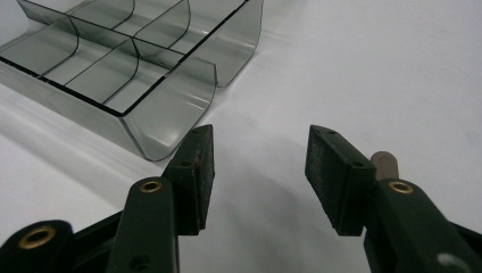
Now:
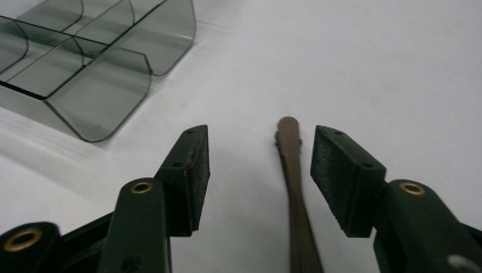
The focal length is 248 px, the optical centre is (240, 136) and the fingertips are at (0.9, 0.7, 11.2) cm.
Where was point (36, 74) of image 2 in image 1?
[93, 78]
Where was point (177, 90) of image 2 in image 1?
[243, 105]
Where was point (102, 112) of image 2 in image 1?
[169, 128]
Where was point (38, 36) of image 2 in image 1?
[89, 34]
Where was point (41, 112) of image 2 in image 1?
[106, 125]
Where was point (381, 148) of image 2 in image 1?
out of view
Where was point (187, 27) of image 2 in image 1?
[253, 36]
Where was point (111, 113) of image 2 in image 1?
[176, 129]
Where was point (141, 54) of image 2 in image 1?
[212, 64]
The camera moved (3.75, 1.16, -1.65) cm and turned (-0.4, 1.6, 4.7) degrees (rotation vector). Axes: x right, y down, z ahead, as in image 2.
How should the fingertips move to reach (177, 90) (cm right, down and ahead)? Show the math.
Same point in image 1: (243, 105)
Lens distortion: small
Without the rotation = (243, 105) rotated by (0.4, -1.6, -4.7) degrees = (233, 103)
Disparity in x = 233 − 177 = 56 px
Pixels from centre = 233 − 240 = -7 px
Depth = (focal length × move right − pixels from centre × move ahead) ÷ disparity = (248 × 3.75 − (-7) × (-1.65)) ÷ 56 = (930 − 11.55) ÷ 56 = 918.45 ÷ 56 = 16.4 cm
Right of the camera = (x − centre x) × depth ÷ focal length = (177 − 240) × 16.4 ÷ 248 = -4.2 cm
Down from the camera = (y − centre y) × depth ÷ focal length = (90 − 136) × 16.4 ÷ 248 = -3.0 cm
From the fingertips = (right, down, depth) − fingertips = (-4.2, -3.0, 16.4) − (0.9, 0.7, 11.2) = (-5.1, -3.7, 5.2) cm
If I closed now, would that point be between the fingertips? no
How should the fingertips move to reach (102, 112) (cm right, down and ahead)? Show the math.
Same point in image 1: (169, 128)
Lens distortion: small
Without the rotation = (169, 128) rotated by (0.4, -1.6, -4.7) degrees = (161, 132)
Disparity in x = 161 − 102 = 59 px
Pixels from centre = 161 − 240 = -79 px
Depth = (focal length × move right − pixels from centre × move ahead) ÷ disparity = (248 × 3.75 − (-79) × (-1.65)) ÷ 59 = (930 − 130.35) ÷ 59 = 799.65 ÷ 59 = 13.6 cm
Right of the camera = (x − centre x) × depth ÷ focal length = (102 − 240) × 13.6 ÷ 248 = -7.6 cm
Down from the camera = (y − centre y) × depth ÷ focal length = (112 − 136) × 13.6 ÷ 248 = -1.3 cm
From the fingertips = (right, down, depth) − fingertips = (-7.6, -1.3, 13.6) − (0.9, 0.7, 11.2) = (-8.5, -2.0, 2.4) cm
If I closed now, would that point be between the fingertips? no
